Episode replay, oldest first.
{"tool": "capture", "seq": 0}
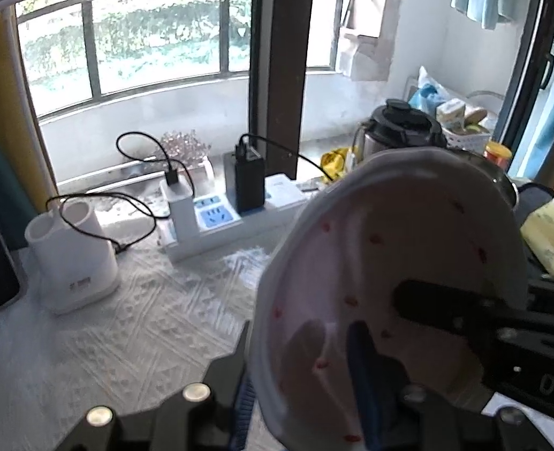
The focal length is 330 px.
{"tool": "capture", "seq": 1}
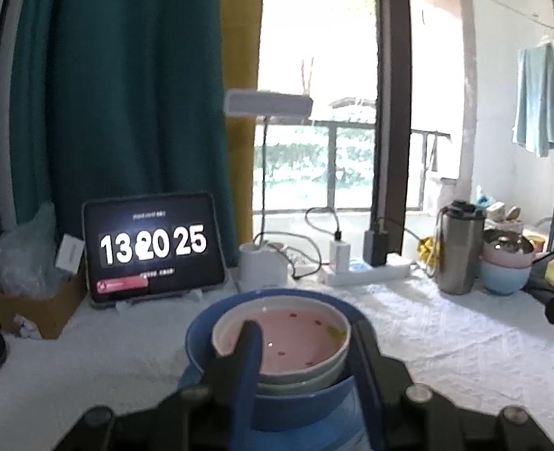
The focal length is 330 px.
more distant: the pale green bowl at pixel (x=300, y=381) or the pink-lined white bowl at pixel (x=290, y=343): The pink-lined white bowl
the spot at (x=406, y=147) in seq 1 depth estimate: 0.735 metres
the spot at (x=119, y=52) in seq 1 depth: 0.474 metres
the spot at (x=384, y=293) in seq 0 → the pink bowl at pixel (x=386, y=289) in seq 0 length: 0.002 metres
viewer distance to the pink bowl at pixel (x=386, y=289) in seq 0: 0.140 metres
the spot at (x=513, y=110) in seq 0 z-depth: 0.760 metres
